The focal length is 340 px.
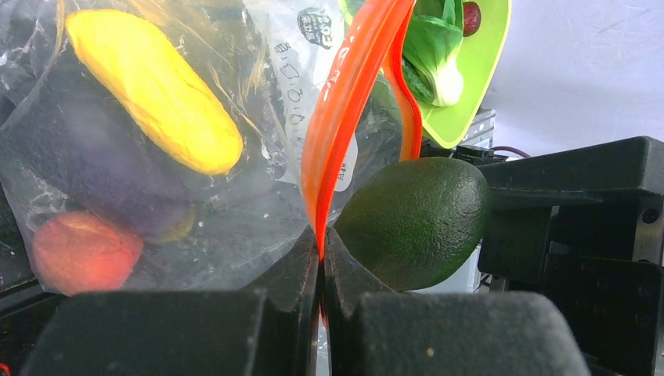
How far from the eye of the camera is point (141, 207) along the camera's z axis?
0.243 m

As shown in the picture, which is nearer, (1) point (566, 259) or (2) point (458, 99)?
(1) point (566, 259)

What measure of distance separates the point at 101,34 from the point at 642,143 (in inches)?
10.20

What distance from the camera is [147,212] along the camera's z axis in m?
0.245

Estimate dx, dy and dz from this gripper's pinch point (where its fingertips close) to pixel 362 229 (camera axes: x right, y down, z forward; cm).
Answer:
(1.9, -0.1, 0.0)

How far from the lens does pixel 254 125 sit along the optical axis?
357mm

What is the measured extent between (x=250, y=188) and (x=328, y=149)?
10.91 inches

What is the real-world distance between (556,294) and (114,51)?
0.259 m

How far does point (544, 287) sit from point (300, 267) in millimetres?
128

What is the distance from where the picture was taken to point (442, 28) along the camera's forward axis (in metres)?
0.406

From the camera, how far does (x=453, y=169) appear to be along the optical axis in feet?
0.499

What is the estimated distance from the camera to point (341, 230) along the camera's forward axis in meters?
0.157

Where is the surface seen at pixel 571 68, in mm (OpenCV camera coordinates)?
(461, -230, 627)

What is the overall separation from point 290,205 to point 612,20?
628 millimetres

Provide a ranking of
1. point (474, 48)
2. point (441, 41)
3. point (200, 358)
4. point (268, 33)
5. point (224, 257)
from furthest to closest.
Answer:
point (474, 48)
point (441, 41)
point (224, 257)
point (268, 33)
point (200, 358)

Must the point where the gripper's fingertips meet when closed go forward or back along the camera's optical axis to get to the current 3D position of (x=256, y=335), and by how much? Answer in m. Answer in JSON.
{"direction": "back", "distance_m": 0.115}

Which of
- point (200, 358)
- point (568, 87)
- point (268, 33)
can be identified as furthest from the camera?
point (568, 87)

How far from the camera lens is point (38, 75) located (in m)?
0.231

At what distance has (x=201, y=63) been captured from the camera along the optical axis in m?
0.304

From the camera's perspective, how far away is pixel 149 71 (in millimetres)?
197

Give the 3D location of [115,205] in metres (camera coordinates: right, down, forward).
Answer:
(-0.151, 0.010, 0.241)

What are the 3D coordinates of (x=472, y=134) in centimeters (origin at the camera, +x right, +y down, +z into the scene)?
(31.2, -12.1, 71.9)

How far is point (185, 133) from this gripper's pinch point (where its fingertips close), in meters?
0.118

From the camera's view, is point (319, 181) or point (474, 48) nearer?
point (319, 181)

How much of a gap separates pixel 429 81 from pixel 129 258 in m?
0.439

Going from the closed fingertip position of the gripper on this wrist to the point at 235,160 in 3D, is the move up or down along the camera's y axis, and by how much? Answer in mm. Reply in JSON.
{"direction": "up", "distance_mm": 39}

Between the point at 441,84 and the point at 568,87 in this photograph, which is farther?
the point at 568,87
